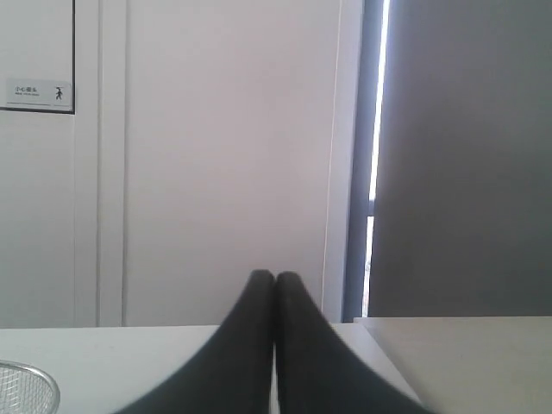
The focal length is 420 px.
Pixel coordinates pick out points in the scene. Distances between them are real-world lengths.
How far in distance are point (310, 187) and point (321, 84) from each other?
223 millimetres

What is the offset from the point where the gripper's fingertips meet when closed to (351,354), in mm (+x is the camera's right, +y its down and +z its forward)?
(12, -5, -46)

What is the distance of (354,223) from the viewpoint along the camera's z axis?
95.6cm

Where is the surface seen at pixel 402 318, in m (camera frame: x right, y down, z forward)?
(0.247, 0.253, 0.830)

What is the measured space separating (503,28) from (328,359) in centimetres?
92.7

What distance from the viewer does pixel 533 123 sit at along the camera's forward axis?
833 millimetres

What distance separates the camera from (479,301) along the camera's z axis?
35.85 inches

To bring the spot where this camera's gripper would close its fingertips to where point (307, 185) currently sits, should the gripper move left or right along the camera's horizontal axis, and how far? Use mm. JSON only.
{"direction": "right", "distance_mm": 71}

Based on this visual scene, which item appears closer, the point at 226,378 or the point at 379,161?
the point at 226,378

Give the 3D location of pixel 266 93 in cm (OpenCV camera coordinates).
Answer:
(-1.8, -20.1, 90.1)

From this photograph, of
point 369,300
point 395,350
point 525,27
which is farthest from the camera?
point 369,300

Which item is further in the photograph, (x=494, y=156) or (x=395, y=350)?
(x=494, y=156)

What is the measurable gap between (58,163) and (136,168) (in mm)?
152

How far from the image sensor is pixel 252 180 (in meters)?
0.919

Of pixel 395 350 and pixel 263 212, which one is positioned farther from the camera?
pixel 263 212

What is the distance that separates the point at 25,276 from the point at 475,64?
3.320 ft

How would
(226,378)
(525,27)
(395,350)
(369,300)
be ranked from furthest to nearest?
(369,300), (525,27), (395,350), (226,378)

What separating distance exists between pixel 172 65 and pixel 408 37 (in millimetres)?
484

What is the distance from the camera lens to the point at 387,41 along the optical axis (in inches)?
34.97

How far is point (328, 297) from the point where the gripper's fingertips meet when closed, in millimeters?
910

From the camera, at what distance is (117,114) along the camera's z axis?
2.839 feet

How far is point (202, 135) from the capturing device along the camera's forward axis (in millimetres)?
893

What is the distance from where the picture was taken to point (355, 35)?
2.996 feet

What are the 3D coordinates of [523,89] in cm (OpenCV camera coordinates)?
(47.8, -19.1, 82.6)

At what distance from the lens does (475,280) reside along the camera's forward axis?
0.906 metres

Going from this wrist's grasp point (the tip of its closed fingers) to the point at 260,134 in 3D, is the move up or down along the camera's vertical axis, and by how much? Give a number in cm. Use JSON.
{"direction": "up", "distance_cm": 15.0}

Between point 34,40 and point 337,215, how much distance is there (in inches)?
27.76
